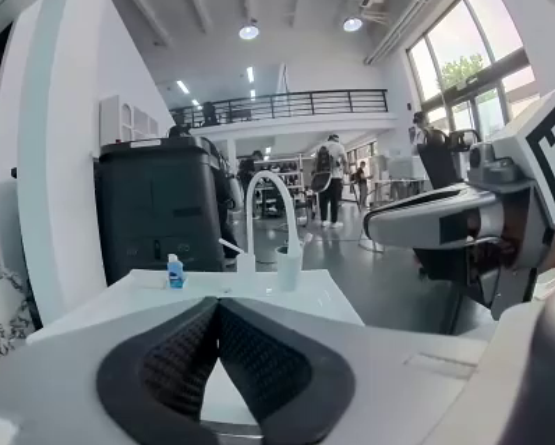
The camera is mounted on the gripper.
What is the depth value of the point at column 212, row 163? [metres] 0.95
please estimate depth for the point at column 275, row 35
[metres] 4.82
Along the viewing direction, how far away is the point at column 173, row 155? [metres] 0.79
